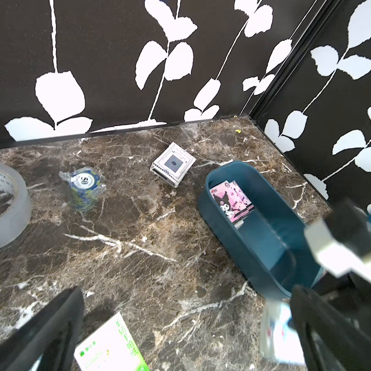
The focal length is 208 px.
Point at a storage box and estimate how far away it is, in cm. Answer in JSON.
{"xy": [251, 255], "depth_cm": 32.6}
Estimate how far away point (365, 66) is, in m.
0.562
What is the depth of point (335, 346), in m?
0.071
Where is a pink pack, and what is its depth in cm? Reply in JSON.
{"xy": [234, 200], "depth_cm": 38.3}
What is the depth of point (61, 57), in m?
0.320
